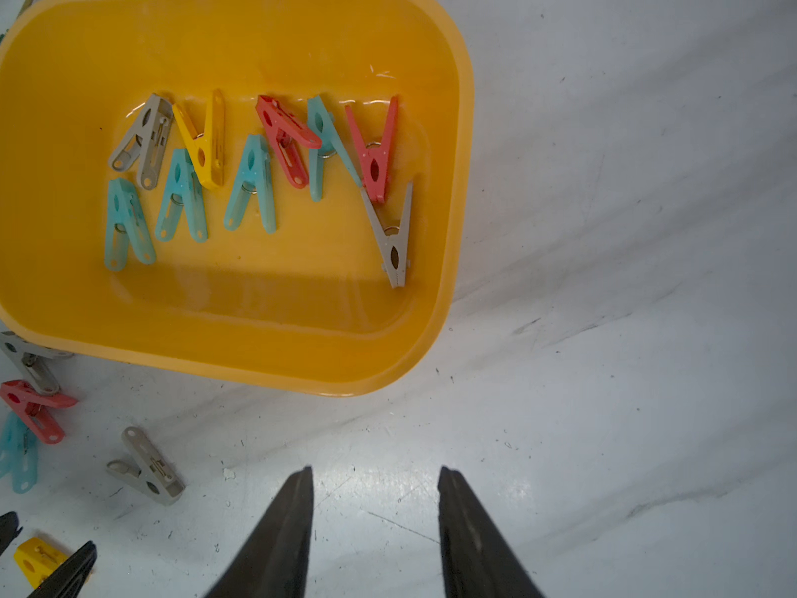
The yellow clothespin seen at x=37, y=557 lies to the gripper's left.
Lining my fingers up with the shallow yellow plastic tub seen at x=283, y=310 takes a sideways move of 60 mm to the left.
Measured in the wrist cam image, the yellow clothespin seen at x=37, y=557's vertical distance from the end effector's aim line is 169 mm down.
